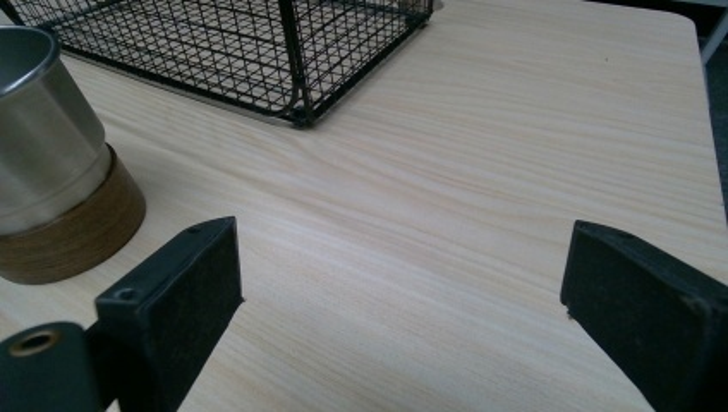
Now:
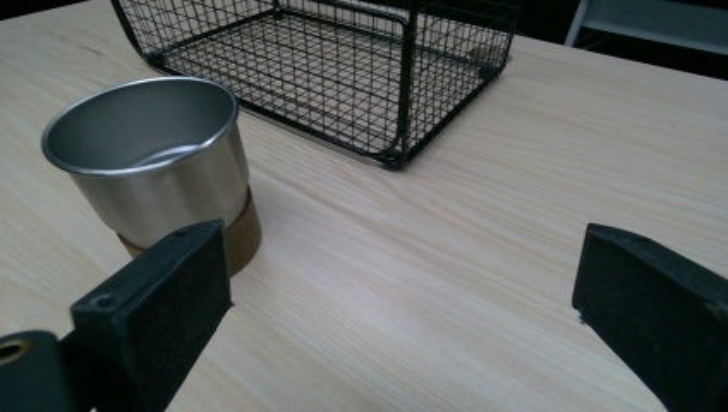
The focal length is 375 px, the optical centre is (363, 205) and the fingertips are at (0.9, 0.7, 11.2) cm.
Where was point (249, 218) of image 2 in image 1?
[116, 191]
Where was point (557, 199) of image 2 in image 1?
[482, 143]
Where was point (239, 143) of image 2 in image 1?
[72, 92]
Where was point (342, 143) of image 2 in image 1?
[245, 104]
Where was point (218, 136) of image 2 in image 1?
[28, 78]
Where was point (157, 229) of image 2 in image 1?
out of view
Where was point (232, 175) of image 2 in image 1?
[69, 132]
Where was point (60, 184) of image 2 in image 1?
out of view
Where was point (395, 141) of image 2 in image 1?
[295, 94]
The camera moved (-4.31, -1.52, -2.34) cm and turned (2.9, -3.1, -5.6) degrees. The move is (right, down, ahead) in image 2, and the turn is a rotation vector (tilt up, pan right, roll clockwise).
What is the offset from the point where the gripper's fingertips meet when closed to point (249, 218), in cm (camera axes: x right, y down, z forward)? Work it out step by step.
Match in image 1: (116, 191)
Lens distortion: small
With the camera's turn undone = (116, 191) rotated by (-2.9, 3.1, 5.6) degrees = (146, 188)
Disparity in x = 146 − 249 = -103 px
Pixels from centre = 146 − 363 = -217 px
Depth = (focal length × move right − pixels from centre × move ahead) / disparity = (375 × (-4.31) − (-217) × (-2.34)) / (-103) = (-1616.25 − 507.78) / (-103) = -2124.03 / (-103) = 20.6 cm
Right of the camera = (x − centre x) × depth / focal length = (249 − 363) × 20.6 / 375 = -6.3 cm
Down from the camera = (y − centre y) × depth / focal length = (218 − 205) × 20.6 / 375 = 0.7 cm
Offset = (right, down, depth) − fingertips = (-6.3, 0.7, 20.6) − (0.9, 0.7, 11.2) = (-7.2, 0.0, 9.4) cm
Between the fingers? no
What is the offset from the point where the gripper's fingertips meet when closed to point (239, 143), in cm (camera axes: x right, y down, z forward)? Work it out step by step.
Match in image 1: (72, 92)
Lens distortion: small
With the camera's turn undone = (72, 92) rotated by (-2.9, 3.1, 5.6) degrees = (118, 91)
Disparity in x = 118 − 239 = -121 px
Pixels from centre = 118 − 363 = -245 px
Depth = (focal length × move right − pixels from centre × move ahead) / disparity = (375 × (-4.31) − (-245) × (-2.34)) / (-121) = (-1616.25 − 573.3) / (-121) = -2189.55 / (-121) = 18.1 cm
Right of the camera = (x − centre x) × depth / focal length = (239 − 363) × 18.1 / 375 = -6.0 cm
Down from the camera = (y − centre y) × depth / focal length = (143 − 205) × 18.1 / 375 = -3.0 cm
Offset = (right, down, depth) − fingertips = (-6.0, -3.0, 18.1) − (0.9, 0.7, 11.2) = (-6.9, -3.7, 6.9) cm
Between the fingers? no
